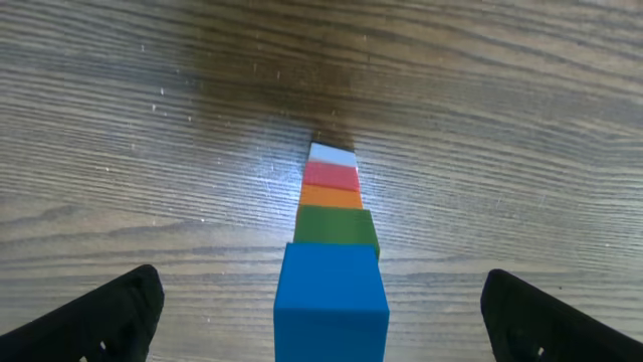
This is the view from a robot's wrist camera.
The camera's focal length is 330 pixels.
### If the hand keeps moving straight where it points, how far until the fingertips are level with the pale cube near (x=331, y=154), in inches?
3.7 in

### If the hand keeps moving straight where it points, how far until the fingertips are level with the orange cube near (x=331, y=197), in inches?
1.6 in

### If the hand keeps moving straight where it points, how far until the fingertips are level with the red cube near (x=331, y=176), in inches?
2.5 in

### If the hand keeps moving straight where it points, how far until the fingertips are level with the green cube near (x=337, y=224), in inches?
0.8 in

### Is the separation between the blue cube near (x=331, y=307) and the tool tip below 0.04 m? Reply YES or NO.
YES

